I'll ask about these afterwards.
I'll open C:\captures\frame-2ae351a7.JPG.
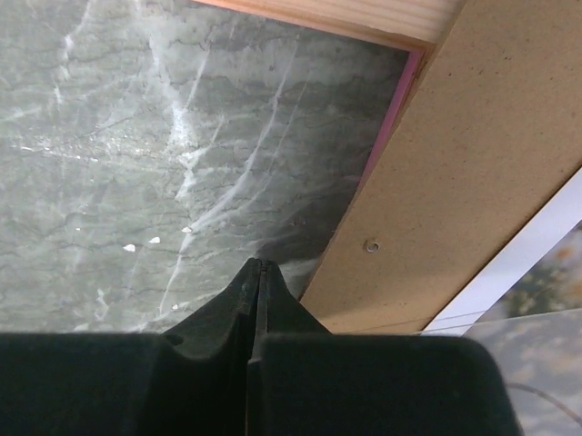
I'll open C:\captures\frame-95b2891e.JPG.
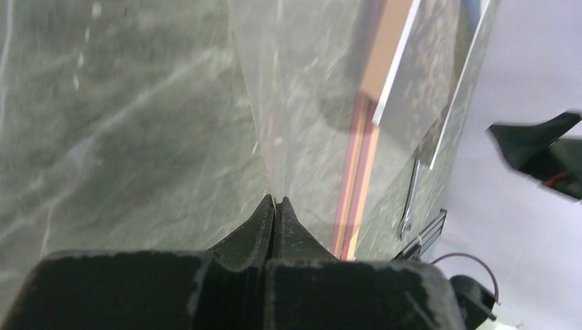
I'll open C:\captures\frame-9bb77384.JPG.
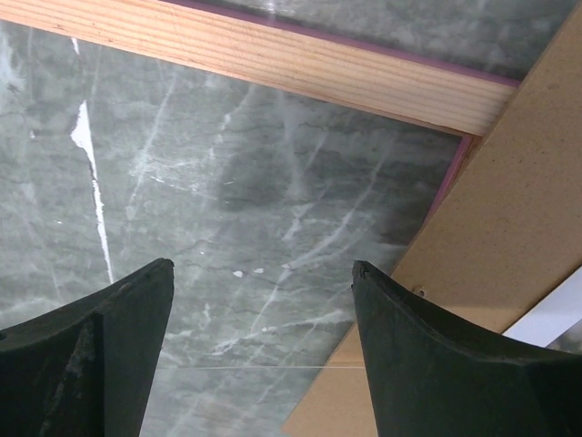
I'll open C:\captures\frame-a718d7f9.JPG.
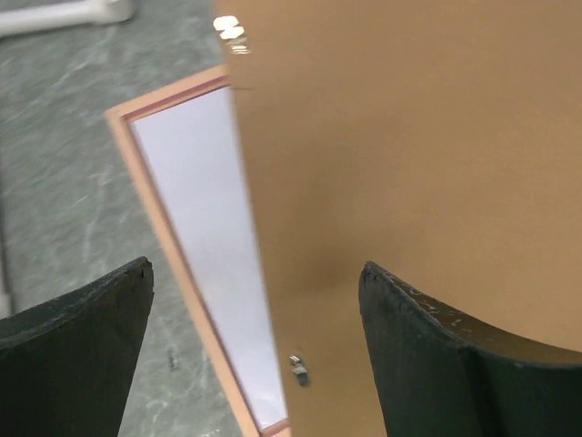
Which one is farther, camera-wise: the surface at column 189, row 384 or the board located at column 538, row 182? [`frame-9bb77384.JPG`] The surface at column 189, row 384, by depth.
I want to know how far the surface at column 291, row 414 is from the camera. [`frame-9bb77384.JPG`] The surface at column 291, row 414 sits about 23.1 centimeters away.
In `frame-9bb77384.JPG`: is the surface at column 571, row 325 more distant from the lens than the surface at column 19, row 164 no
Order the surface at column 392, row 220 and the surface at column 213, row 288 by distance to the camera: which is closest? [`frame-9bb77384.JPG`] I'd say the surface at column 392, row 220.
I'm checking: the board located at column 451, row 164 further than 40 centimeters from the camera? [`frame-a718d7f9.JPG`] no
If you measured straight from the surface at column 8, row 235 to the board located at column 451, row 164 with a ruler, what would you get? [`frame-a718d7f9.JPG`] Just about 48.1 centimeters.
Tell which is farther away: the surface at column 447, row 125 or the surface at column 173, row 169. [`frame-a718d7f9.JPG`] the surface at column 173, row 169
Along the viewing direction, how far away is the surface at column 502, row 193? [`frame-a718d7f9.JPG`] Depth: 24.7 centimeters.
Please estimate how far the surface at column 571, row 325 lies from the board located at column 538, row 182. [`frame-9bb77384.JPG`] Estimated: 6.3 centimeters.
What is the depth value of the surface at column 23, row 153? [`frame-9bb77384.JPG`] 17.5 centimeters from the camera.
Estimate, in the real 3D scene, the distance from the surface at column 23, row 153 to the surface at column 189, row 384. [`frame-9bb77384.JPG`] Best guess: 15.6 centimeters.
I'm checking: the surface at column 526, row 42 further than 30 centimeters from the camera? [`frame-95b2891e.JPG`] yes
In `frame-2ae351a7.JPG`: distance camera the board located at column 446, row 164 Around 11.5 centimeters.
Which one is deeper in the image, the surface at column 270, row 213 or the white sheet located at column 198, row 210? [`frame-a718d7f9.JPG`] The white sheet located at column 198, row 210 is farther.
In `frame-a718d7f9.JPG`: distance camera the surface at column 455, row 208 Depth: 25.0 centimeters.
